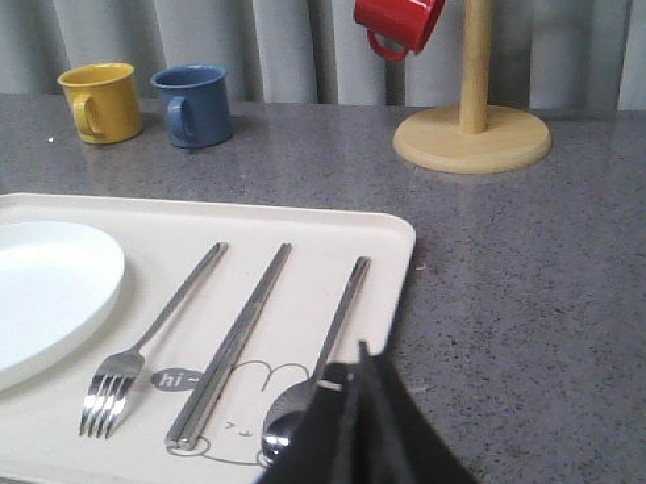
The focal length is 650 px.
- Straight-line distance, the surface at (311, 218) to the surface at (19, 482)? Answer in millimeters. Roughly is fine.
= 265
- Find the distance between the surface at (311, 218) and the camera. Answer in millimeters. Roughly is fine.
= 504
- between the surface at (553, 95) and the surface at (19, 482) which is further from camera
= surface at (553, 95)
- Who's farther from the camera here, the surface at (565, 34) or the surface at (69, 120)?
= surface at (69, 120)
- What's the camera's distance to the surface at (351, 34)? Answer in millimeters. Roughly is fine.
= 722
